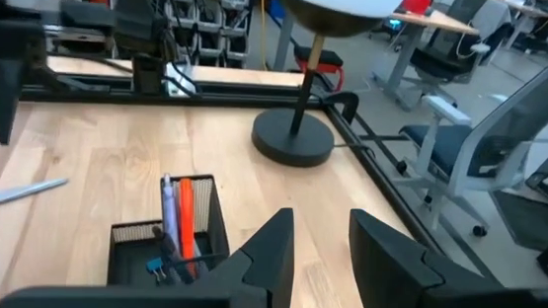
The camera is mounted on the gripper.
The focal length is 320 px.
Prompt: how much to nudge the hand left or right for the scissors
Answer in inches. Reply in plain English.
Response: Measured left/right from the fingertips, the scissors sits 13.7 inches to the left.

Prompt: how far do the fingers have to go forward to get to the scissors
Answer in inches. Reply in plain English.
Response: The scissors lies ahead of the gripper tips, along the gripper axis, by 9.4 inches.

